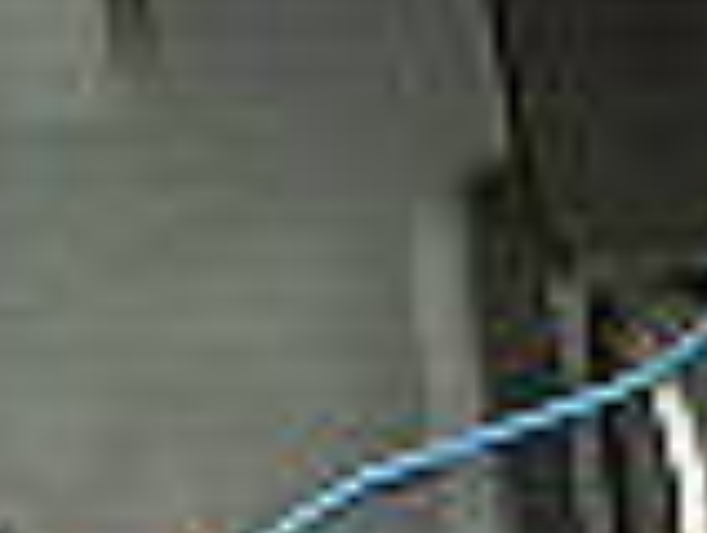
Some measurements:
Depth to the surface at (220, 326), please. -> Approximately 413 mm.
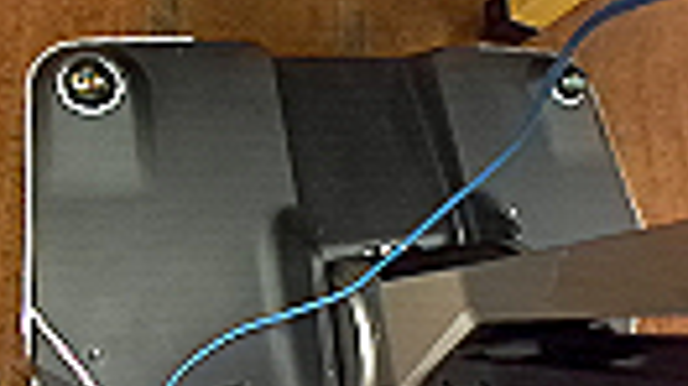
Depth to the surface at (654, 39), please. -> Approximately 1130 mm.
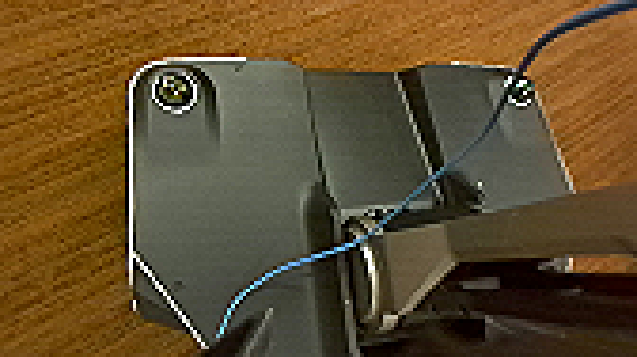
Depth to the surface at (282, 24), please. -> Approximately 794 mm.
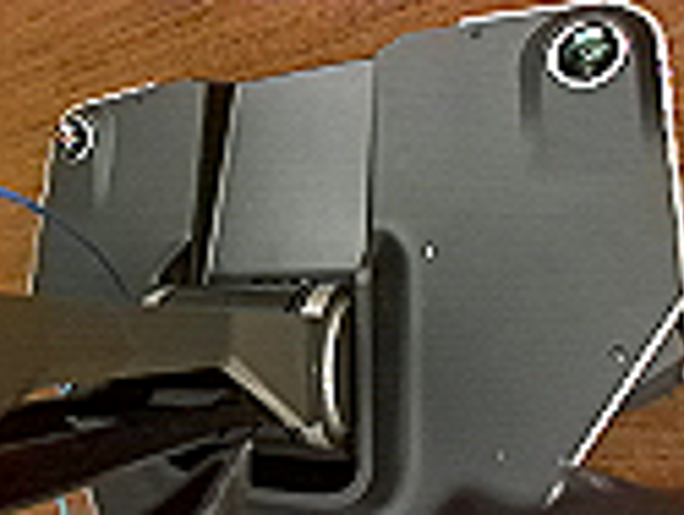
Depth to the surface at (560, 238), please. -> Approximately 390 mm.
